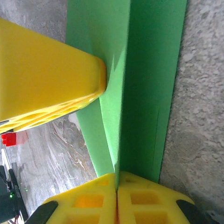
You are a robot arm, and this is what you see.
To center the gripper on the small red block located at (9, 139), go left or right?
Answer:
Left
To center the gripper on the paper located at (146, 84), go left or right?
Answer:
Right
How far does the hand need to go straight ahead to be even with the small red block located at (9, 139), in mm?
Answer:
Approx. 255 millimeters
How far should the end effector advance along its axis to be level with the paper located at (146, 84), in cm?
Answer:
Approx. 0.5 centimeters
